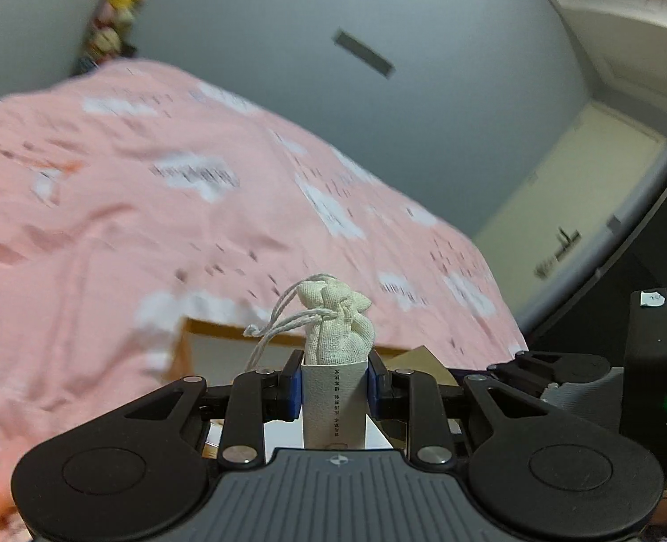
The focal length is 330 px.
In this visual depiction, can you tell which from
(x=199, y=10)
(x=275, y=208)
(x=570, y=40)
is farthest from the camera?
(x=570, y=40)

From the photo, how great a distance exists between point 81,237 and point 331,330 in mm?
365

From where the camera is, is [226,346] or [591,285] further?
[591,285]

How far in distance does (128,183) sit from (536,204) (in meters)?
2.634

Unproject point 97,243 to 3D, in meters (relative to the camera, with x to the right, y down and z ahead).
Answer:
(-0.280, -0.034, 0.320)

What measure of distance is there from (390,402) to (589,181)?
2.609 meters

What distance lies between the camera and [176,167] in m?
0.555

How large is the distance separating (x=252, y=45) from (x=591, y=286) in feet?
8.598

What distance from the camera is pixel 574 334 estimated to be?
67.05 inches

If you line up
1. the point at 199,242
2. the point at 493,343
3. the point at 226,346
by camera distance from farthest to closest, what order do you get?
the point at 493,343
the point at 199,242
the point at 226,346

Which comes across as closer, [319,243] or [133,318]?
[133,318]

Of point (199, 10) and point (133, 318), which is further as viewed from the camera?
point (199, 10)

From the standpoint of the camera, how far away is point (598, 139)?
1782mm

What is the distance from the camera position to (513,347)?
91.6 cm

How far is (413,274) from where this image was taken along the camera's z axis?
88.5 centimetres

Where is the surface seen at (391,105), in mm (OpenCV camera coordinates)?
(374, -1084, 1961)

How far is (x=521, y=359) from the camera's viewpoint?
0.197 m

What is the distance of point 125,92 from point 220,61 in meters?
1.258

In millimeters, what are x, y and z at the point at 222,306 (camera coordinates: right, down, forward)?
(-134, 42, 384)

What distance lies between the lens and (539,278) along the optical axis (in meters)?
2.010

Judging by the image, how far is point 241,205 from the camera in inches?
22.48

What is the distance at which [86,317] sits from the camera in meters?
0.264

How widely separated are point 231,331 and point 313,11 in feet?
6.631
